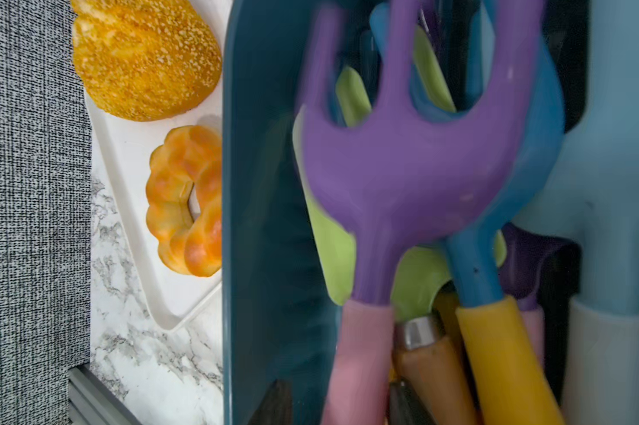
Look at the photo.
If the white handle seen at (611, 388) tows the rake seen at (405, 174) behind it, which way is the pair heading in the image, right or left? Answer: Right.
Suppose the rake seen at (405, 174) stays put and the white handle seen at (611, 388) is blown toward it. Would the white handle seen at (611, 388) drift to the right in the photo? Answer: No.
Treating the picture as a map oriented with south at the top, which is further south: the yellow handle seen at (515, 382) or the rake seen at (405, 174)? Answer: The rake.
